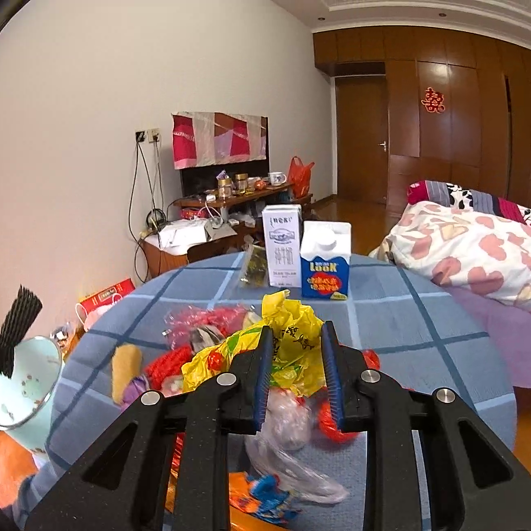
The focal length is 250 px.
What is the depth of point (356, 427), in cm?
6.0
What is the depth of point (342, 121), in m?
3.534
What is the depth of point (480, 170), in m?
2.309
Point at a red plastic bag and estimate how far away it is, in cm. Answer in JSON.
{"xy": [298, 172], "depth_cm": 204.9}
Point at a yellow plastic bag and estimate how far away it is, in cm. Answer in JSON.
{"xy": [298, 371], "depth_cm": 11.8}
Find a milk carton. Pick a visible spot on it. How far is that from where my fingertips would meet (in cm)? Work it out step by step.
Where the fingertips would meet: at (295, 337), depth ≈ 12.9 cm
Milk carton: at (325, 251), depth ≈ 36.0 cm
Ahead = object depth − fingertip depth = 36.0 − 12.9 = 23.1 cm
Right of the fingertips ≈ 4.5 cm
Down from the fingertips ≈ -6.0 cm
Distance = √(ahead² + right² + down²) = √(23.1² + 4.5² + (-6.0)²) = 24.3 cm
